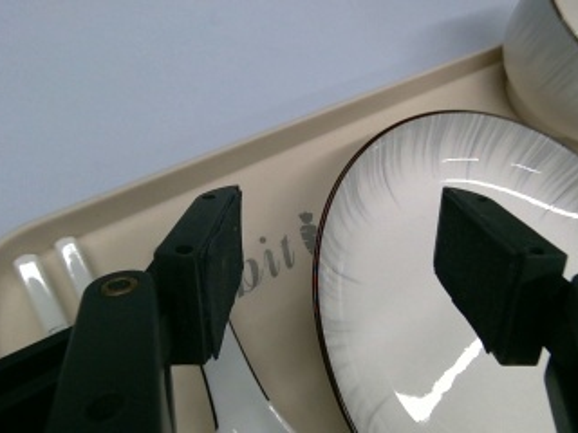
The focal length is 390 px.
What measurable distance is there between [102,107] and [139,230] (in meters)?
0.06

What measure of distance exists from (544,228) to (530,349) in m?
0.15

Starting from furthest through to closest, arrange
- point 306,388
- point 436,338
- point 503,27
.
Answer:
point 503,27, point 436,338, point 306,388

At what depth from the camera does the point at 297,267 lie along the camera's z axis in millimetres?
166

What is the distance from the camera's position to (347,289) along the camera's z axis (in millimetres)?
168

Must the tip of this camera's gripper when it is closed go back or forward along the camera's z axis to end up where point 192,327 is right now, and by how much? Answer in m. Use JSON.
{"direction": "back", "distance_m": 0.032}

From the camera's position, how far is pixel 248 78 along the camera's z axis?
0.659 feet

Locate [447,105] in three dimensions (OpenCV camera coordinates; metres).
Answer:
(0.094, -0.066, 0.227)

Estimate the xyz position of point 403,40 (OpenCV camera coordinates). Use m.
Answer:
(0.073, -0.112, 0.244)

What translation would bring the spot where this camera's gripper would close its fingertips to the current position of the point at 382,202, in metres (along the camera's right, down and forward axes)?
(0.027, -0.008, 0.072)

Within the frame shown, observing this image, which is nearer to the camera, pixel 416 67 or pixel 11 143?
pixel 11 143

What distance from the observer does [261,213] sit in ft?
0.56

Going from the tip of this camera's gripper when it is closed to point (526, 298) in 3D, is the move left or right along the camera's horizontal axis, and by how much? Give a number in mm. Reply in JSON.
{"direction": "right", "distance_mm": 30}

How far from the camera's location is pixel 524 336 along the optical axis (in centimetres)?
7.6

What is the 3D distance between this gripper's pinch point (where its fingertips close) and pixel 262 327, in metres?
0.07

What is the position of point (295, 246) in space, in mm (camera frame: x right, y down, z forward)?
(3, 13, 170)

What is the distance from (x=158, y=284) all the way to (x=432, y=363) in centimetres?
13.3

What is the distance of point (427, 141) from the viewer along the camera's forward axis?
183 mm

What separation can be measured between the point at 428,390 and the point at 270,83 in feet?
0.53

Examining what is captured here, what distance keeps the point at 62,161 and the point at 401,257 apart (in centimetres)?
15.1

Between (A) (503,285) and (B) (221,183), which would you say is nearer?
(A) (503,285)

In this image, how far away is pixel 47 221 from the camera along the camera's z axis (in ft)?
0.46

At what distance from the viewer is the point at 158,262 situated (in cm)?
7.7

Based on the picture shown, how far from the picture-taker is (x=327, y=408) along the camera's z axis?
14.8 centimetres

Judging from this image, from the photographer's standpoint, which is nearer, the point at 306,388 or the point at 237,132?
the point at 306,388

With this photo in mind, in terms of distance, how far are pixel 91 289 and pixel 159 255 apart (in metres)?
0.01

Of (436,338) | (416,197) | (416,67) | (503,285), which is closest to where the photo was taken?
(503,285)
